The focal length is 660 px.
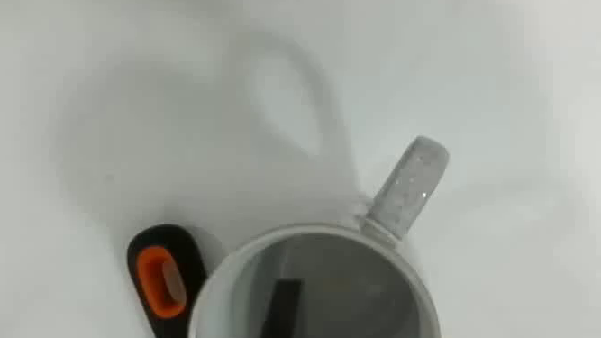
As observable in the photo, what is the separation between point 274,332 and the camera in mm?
128

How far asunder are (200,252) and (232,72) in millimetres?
95

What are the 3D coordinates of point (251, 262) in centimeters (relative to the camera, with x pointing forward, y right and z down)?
(27.7, -2.0, 4.0)

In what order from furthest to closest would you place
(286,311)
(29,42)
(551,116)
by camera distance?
(29,42)
(551,116)
(286,311)

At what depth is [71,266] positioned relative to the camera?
1.210ft

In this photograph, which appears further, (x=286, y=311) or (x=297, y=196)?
(x=297, y=196)

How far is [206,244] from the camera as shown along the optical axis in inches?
14.01

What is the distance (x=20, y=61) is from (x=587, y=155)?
11.63 inches

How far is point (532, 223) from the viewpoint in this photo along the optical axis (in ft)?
1.090

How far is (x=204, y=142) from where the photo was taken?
352 mm

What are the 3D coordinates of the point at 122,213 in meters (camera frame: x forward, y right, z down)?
(0.361, -0.094, 0.024)

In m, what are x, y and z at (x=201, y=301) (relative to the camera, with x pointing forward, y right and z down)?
(0.236, -0.035, 0.047)

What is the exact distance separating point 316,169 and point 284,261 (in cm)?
5.1

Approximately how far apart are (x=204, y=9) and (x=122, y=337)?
0.594 feet

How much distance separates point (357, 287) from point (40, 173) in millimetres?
179

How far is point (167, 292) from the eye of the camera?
1.126ft

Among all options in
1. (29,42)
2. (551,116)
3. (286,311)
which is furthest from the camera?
(29,42)

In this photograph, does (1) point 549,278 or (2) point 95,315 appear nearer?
(1) point 549,278

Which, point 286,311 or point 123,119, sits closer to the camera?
point 286,311

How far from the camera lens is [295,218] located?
1.142 feet

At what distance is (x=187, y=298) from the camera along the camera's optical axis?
1.115ft

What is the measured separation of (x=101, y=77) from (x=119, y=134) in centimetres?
3.0

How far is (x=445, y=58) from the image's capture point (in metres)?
0.333
